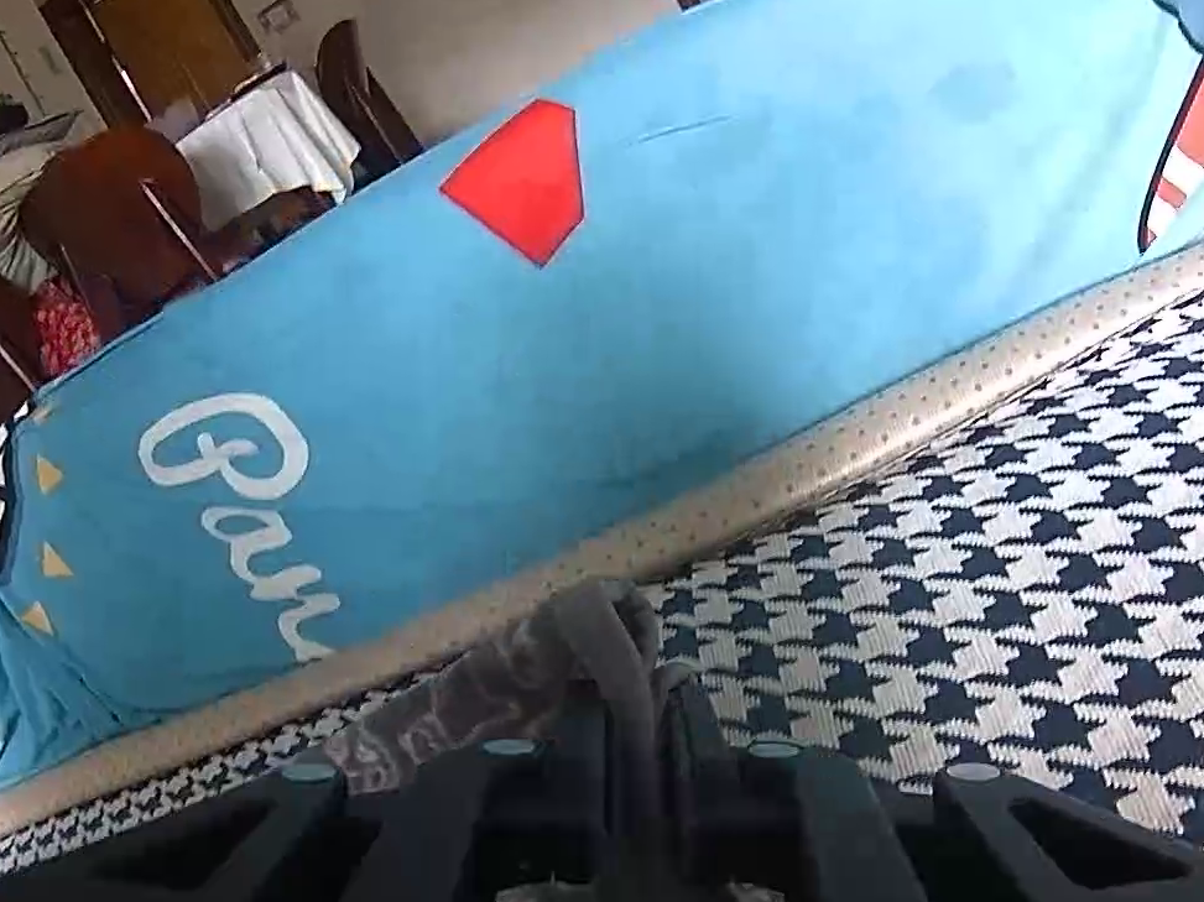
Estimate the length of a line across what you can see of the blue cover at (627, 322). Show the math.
True span: about 16.3 cm
Opposite edges: (523, 111), (706, 482)
Span in pixels = sqrt((706 - 523)^2 + (482 - 111)^2) = 414 px
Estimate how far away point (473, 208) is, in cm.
34.3
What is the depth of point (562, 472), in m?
0.36
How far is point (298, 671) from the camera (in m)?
0.39
